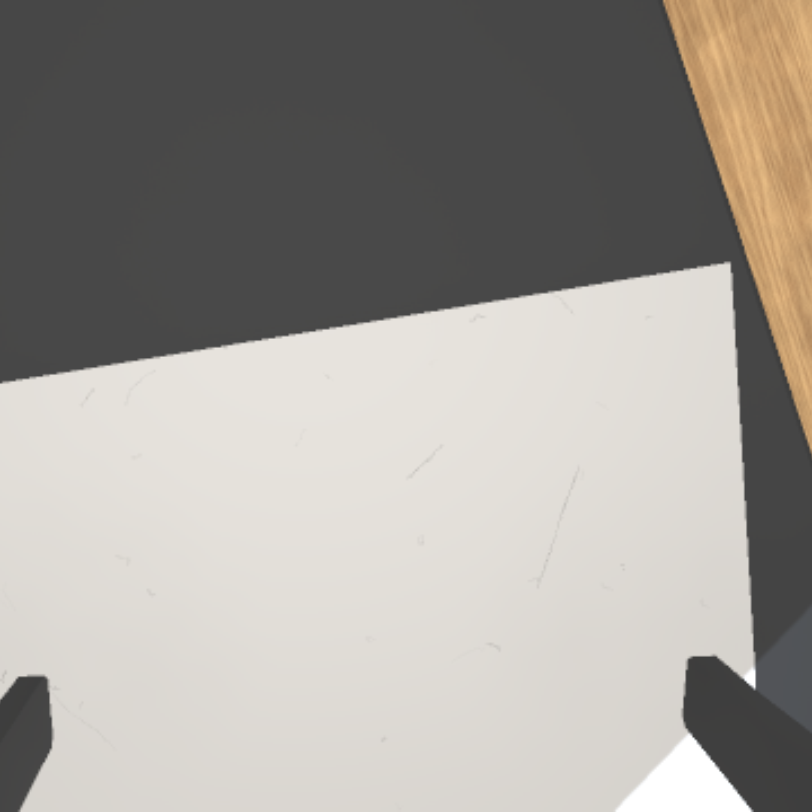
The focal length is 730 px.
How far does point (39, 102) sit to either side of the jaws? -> For point (39, 102): 5.5 centimetres to the left.
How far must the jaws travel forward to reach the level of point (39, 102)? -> Roughly 2.2 centimetres ahead of the tips.
